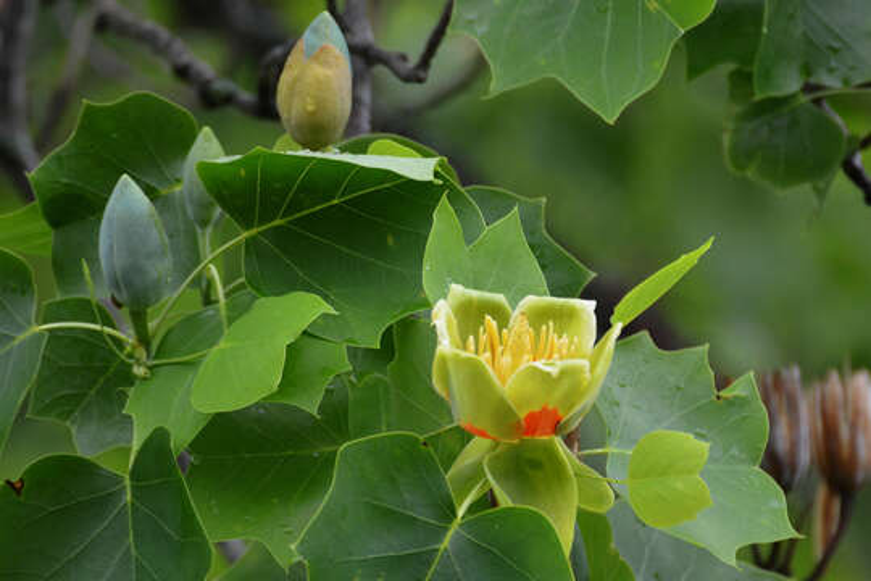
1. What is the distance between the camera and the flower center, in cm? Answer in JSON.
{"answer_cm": 45.3}
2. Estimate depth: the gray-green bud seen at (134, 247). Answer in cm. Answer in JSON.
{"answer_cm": 48.2}
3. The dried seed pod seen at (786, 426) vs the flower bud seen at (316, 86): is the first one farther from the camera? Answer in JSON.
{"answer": true}
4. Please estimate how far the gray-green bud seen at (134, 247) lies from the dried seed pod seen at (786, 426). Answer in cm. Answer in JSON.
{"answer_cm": 31.1}
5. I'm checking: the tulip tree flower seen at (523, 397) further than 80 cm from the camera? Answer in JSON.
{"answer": false}
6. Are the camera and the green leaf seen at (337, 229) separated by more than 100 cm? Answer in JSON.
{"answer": false}
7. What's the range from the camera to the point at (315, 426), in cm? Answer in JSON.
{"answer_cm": 49.7}
